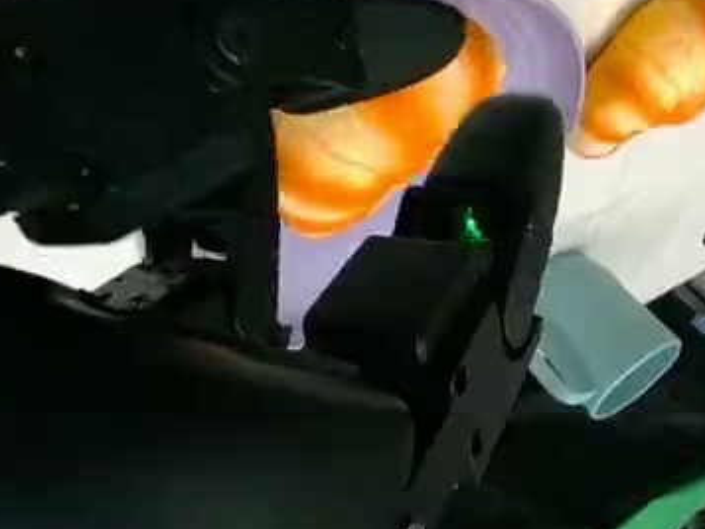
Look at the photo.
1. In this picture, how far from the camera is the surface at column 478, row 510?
~91.9 cm
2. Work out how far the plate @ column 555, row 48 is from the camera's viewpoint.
~31.4 cm
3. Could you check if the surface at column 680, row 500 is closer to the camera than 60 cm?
No
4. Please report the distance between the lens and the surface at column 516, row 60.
~32.4 cm
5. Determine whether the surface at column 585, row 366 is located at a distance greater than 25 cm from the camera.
Yes
